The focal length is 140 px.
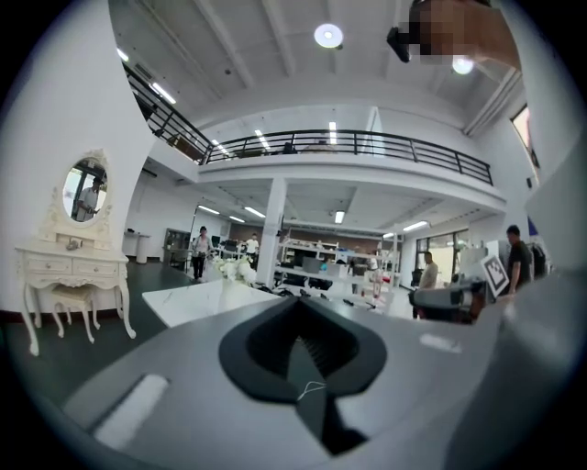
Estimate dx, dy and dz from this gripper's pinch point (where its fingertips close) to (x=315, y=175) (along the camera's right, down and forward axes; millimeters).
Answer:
(346, -1084, 2258)

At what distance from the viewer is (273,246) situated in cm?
232.3

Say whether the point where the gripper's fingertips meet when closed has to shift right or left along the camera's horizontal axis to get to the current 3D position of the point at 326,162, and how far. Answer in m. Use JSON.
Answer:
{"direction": "right", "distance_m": 0.543}

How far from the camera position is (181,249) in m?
3.897

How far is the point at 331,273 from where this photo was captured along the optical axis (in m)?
2.305

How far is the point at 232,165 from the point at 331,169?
6.965ft

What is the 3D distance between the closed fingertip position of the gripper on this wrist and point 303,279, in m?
3.454

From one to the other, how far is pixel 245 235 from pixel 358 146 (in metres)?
6.340

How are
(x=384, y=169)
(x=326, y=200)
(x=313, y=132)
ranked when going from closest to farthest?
(x=384, y=169) → (x=313, y=132) → (x=326, y=200)

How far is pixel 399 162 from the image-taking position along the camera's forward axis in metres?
2.011

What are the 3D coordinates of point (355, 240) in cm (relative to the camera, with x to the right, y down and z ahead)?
(300.6, 35.0, 660.8)

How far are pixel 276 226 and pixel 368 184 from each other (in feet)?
5.963

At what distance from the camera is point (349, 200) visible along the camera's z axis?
371.9 cm

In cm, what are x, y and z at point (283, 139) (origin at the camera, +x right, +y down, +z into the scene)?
(-26.6, -216.0, 285.3)

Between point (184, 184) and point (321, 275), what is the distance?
456.7 centimetres

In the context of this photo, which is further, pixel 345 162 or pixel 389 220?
pixel 389 220

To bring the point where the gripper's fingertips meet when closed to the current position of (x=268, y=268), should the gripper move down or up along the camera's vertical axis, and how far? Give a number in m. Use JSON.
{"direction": "down", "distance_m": 0.550}

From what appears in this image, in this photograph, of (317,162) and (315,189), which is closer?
(317,162)

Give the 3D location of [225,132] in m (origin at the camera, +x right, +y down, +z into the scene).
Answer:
(-3.419, -4.904, 5.459)

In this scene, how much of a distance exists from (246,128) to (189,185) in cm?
389.9

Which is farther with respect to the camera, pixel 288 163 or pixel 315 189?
pixel 315 189

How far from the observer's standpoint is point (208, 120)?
3.679m

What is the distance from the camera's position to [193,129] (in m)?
2.593

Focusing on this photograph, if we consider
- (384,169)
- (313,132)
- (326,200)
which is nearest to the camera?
(384,169)

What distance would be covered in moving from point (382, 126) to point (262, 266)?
418.9 cm

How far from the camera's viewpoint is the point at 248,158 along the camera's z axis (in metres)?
2.670

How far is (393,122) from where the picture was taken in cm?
250.8
